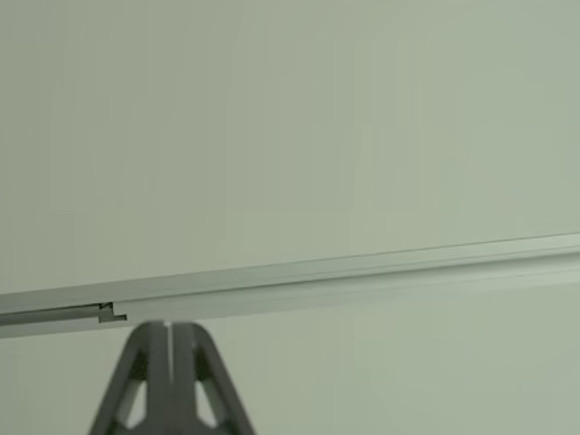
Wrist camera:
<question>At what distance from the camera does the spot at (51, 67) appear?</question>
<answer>51.5 centimetres.</answer>
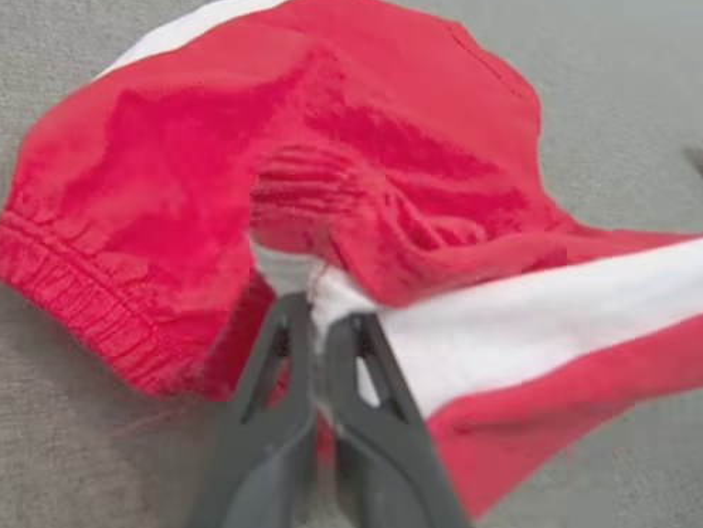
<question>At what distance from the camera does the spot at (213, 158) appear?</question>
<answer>25.0 centimetres.</answer>
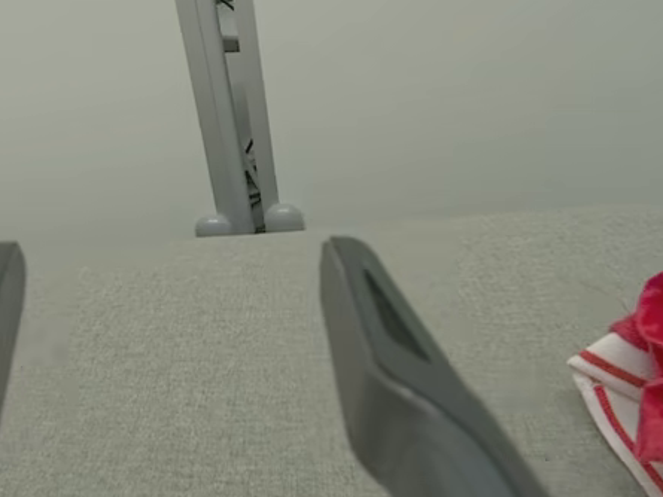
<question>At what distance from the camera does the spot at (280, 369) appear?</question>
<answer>32.8 centimetres.</answer>
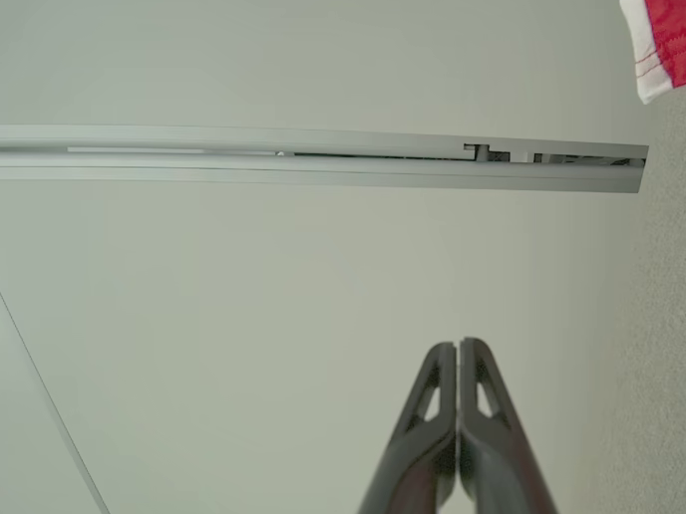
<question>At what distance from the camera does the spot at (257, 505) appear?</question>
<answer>94.9 centimetres.</answer>
